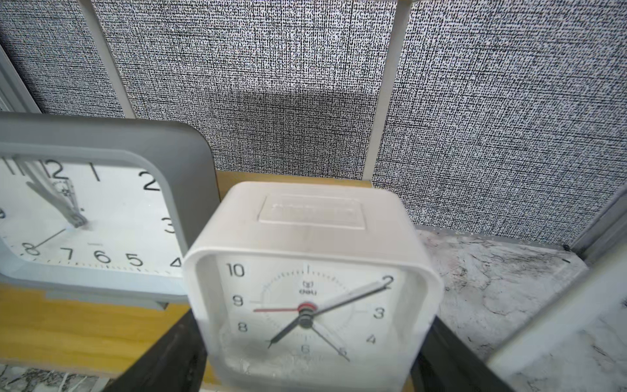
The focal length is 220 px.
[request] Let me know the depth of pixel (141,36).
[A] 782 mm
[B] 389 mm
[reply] [B] 389 mm
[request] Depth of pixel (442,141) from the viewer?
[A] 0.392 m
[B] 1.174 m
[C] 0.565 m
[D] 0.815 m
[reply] [A] 0.392 m
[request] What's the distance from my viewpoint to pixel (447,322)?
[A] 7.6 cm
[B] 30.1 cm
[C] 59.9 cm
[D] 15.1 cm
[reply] [B] 30.1 cm
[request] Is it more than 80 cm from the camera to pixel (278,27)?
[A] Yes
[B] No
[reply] [B] No
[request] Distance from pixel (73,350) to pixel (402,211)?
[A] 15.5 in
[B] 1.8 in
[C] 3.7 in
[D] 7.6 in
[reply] [D] 7.6 in
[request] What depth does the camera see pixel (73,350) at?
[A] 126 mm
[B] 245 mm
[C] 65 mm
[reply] [A] 126 mm
